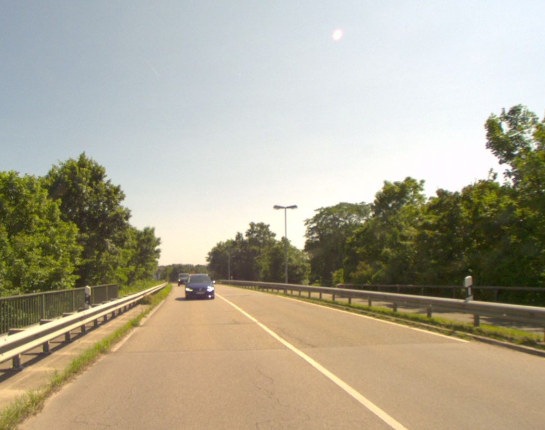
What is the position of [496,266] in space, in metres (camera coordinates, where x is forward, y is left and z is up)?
(17.46, -8.14, -2.07)

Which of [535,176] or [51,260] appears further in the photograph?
[535,176]

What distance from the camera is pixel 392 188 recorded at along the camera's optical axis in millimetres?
34465

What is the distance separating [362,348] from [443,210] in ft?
42.2

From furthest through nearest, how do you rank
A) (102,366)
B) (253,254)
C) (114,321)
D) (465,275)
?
(253,254) > (465,275) > (114,321) > (102,366)

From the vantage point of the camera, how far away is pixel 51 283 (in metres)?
13.1

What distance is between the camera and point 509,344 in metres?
9.73

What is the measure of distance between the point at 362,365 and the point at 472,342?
3.15 metres

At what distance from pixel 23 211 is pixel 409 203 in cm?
2754

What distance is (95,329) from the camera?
10724 mm

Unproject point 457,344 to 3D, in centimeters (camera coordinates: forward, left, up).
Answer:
(987, -396, -290)

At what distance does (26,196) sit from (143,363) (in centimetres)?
1016

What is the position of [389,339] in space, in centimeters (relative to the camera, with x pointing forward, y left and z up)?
(1098, -286, -318)

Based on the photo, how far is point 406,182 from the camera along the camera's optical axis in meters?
34.8

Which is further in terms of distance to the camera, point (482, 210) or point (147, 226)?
point (147, 226)

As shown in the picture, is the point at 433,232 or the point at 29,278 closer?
the point at 29,278

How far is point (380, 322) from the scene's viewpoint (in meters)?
13.6

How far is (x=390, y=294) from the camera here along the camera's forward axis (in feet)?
85.1

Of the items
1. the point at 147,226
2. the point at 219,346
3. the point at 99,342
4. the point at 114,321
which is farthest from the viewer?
the point at 147,226

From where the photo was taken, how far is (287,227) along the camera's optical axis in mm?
31464

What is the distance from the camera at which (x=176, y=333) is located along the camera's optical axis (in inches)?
432

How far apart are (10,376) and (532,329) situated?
9129mm

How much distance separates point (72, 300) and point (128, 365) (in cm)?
565
